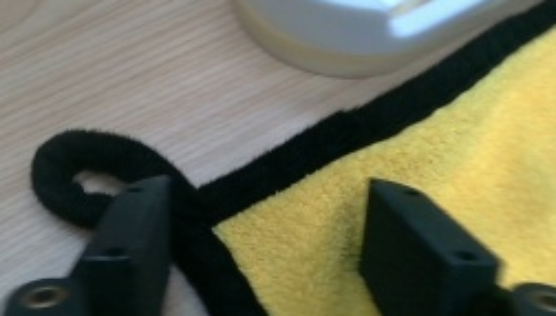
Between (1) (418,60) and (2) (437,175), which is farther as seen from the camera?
(1) (418,60)

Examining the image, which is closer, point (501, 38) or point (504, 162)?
point (504, 162)

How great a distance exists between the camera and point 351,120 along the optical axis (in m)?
0.129

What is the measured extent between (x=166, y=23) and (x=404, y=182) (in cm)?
8.7

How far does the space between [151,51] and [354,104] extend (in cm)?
6.1

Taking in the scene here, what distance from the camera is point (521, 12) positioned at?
0.168m

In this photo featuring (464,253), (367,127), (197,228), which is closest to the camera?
(464,253)

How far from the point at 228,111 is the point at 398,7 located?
0.056 metres

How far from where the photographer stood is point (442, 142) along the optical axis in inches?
5.30

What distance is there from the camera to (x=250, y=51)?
14.6 cm

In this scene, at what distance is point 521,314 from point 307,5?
0.291 feet

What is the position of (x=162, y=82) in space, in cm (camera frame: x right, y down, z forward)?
(-3.3, -2.1, 13.6)

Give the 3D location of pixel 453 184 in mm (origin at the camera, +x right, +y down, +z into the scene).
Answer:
(45, 7, 129)

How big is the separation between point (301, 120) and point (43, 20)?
86mm

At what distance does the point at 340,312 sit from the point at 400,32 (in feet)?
0.254

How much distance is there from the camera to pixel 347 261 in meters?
0.100

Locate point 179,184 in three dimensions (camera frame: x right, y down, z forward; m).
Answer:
(-0.021, 0.006, 0.099)

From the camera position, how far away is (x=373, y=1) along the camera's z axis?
0.412ft

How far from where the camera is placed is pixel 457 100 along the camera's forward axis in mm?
144

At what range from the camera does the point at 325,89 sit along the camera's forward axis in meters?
0.142

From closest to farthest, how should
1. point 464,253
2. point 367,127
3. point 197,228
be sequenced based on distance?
point 464,253
point 197,228
point 367,127

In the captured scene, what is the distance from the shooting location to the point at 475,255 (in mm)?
73

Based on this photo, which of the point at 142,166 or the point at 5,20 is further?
the point at 5,20
